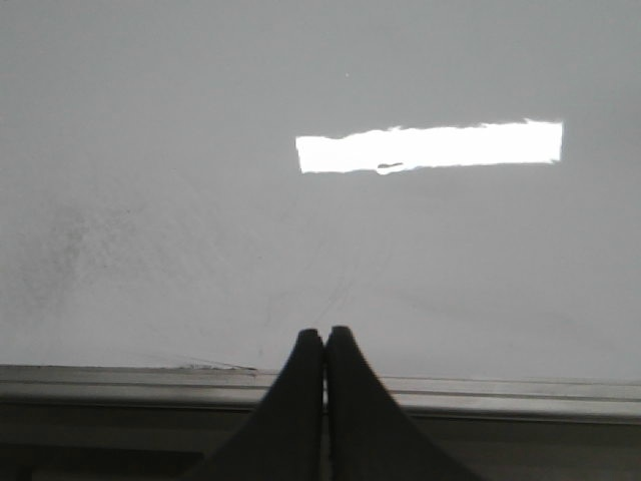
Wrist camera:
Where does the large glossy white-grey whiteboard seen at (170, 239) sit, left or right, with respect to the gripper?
left
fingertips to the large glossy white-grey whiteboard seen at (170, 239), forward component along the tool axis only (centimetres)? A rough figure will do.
approximately 21 cm
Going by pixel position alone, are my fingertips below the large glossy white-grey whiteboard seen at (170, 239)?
yes
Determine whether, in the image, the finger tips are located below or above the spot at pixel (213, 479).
above
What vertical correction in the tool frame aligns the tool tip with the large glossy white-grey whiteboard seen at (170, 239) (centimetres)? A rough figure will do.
down: 5 cm
